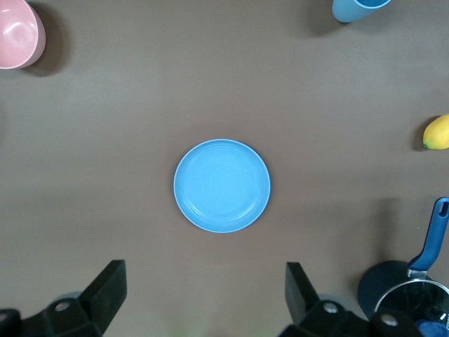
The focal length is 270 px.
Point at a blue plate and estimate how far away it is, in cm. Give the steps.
Location: (222, 177)
Edge pixels: (174, 186), (269, 186)
Size in the image = 269 - 174 = 95 px
Real size ≈ 19.9 cm
Distance from the camera = focal length · real size / size in the image = 270 · 19.9 / 95 = 56.6 cm
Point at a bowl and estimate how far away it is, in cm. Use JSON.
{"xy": [22, 36], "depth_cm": 52.8}
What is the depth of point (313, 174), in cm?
57.7
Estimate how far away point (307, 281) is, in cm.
12.6
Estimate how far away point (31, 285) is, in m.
0.64
